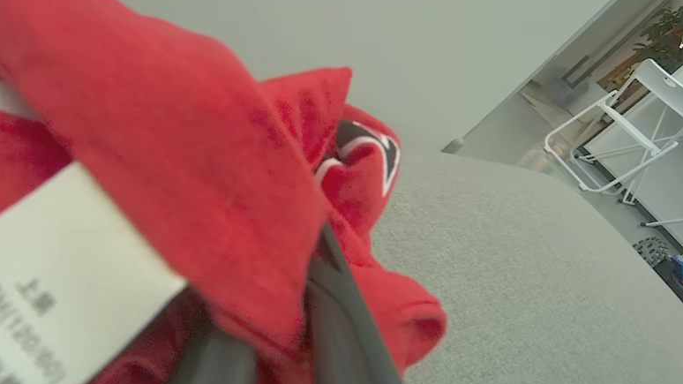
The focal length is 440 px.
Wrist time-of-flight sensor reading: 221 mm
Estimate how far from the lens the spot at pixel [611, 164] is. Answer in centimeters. 340 centimeters.
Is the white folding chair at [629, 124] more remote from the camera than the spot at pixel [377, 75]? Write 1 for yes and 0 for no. 1
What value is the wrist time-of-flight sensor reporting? 221 mm
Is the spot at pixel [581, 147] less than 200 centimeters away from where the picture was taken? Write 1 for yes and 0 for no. 0
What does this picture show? A close-up of a gripper at a bunched-up red cloth item with a white label, above a light grey surface, with a white metal-framed folding item in the background.
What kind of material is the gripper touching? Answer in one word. Fabric
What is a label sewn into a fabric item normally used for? It gives information such as size, material or care instructions.
